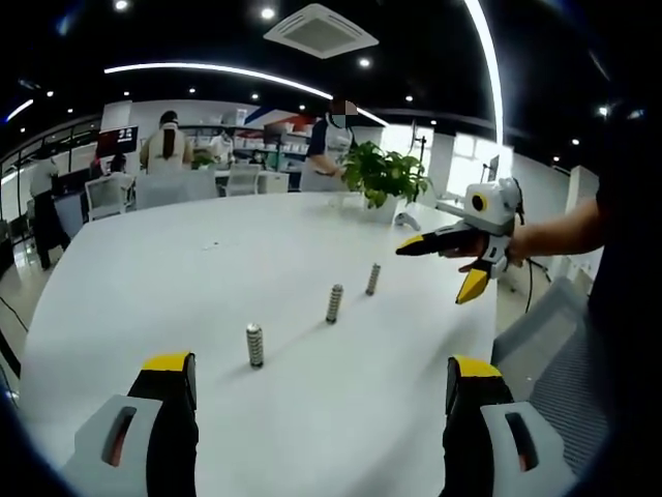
closer to viewer point (210, 407) vs point (349, 72): Point (210, 407)
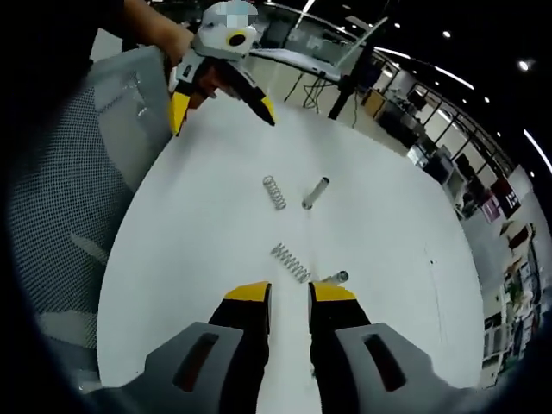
closer to viewer point (400, 221) vs point (215, 236): Point (215, 236)
